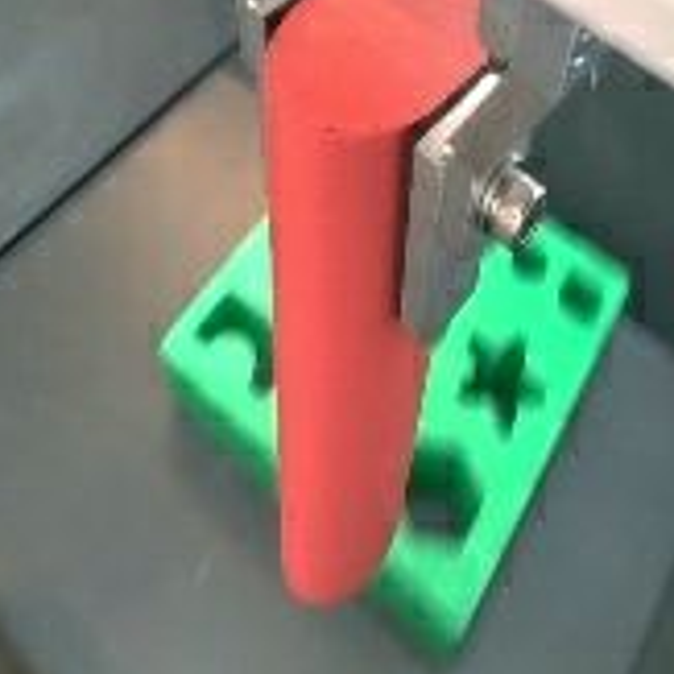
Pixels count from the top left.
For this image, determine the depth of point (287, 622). ~15.5in
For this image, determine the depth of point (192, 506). ~16.7in
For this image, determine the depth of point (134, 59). ~22.6in
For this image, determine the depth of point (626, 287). ~17.6in
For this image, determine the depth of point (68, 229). ~20.7in
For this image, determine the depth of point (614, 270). ~17.8in
